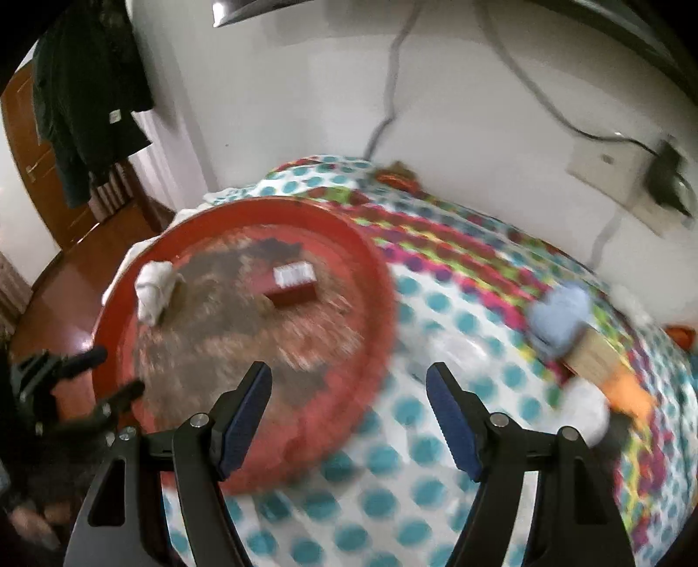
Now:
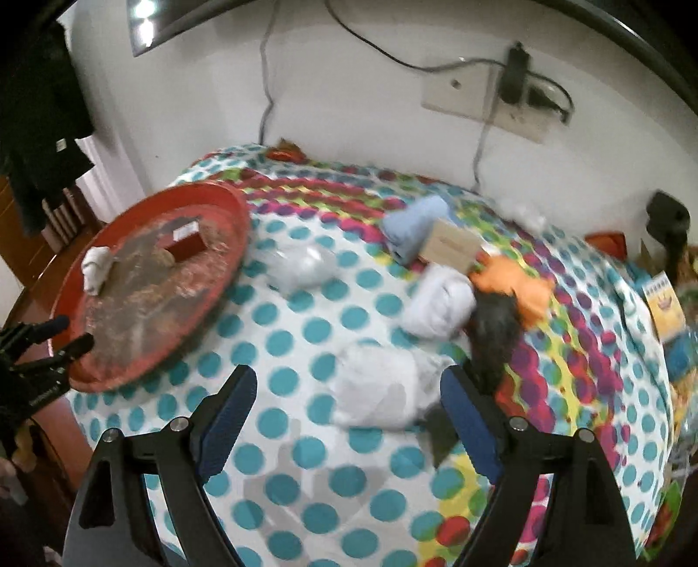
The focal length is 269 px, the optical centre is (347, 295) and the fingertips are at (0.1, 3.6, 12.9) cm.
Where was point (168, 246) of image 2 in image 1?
[270, 291]
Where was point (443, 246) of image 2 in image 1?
[593, 361]
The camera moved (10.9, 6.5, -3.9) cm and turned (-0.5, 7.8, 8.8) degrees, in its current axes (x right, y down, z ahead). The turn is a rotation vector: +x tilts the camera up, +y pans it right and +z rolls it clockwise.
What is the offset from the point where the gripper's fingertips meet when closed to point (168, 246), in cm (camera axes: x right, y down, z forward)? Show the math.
Same point in image 1: (270, 291)
Lens distortion: too large to triangulate
Estimated depth ≈ 25.8 cm
Right of the camera ≈ -20.8 cm
Down from the camera ≈ -5.8 cm
Offset = (right, down, depth) − fingertips = (-20.8, -5.8, 25.8) − (0.1, 3.6, 12.9) = (-20.9, -9.4, 12.9) cm
If I closed now, would that point be between the fingertips? no
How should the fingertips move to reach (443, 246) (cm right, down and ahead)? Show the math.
Same point in image 1: (593, 361)
Lens distortion: too large to triangulate
Estimated depth ≈ 21.8 cm
Right of the camera ≈ 8.2 cm
Down from the camera ≈ -4.2 cm
Offset = (right, down, depth) − fingertips = (8.2, -4.2, 21.8) − (0.1, 3.6, 12.9) = (8.1, -7.8, 8.9) cm
If I closed now, would that point be between the fingertips? no
